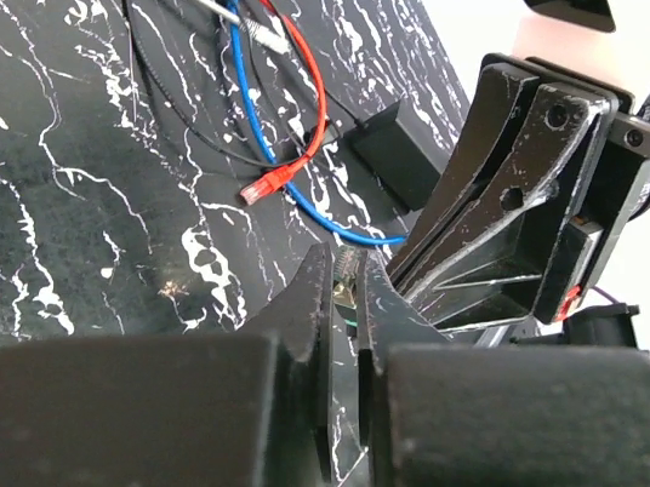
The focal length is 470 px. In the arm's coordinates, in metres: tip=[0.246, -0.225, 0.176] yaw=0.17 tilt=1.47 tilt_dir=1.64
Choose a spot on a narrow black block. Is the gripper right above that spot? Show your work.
Narrow black block: pixel (398, 153)
Where the gripper would land: (121, 352)
Offset right in the image ≈ 0.192 m
Offset up in the image ≈ 0.221 m
Image right, in the arm's axes = (cos(yaw), sin(yaw)) = (cos(0.17), sin(0.17)) = (0.986, 0.169)
Image up, in the arm's axes = (-sin(yaw), cos(yaw)) = (-0.169, 0.986)
Move = offset right × image right + offset up × image up = 0.192 × (0.986, 0.169) + 0.221 × (-0.169, 0.986) = (0.152, 0.250) m
Goal = tip + move = (0.246, -0.225) + (0.152, 0.250) = (0.398, 0.025) m
Length of the move = √(0.152² + 0.250²) = 0.293 m
Lined up (within 0.02 m)? 0.293 ≥ 0.02, so no
